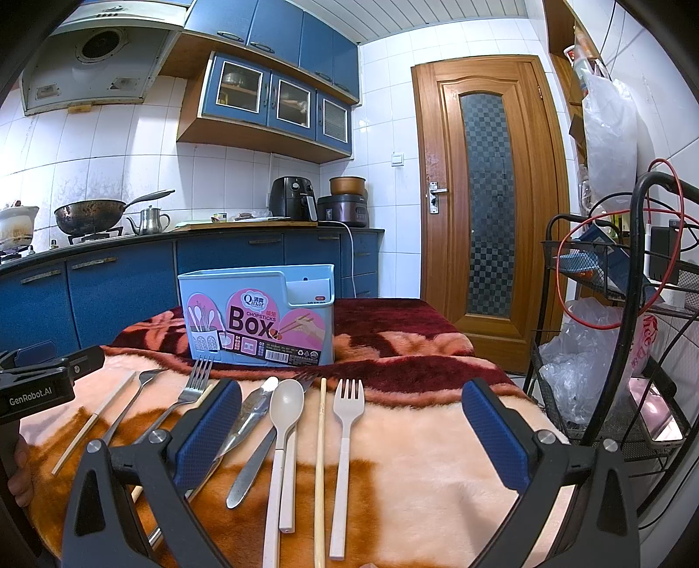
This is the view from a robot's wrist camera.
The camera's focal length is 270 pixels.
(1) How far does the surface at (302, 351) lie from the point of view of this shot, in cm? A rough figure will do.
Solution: 29 cm.
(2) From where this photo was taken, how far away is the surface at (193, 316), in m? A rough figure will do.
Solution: 0.28 m.
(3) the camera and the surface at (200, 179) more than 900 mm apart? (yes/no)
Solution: Yes.
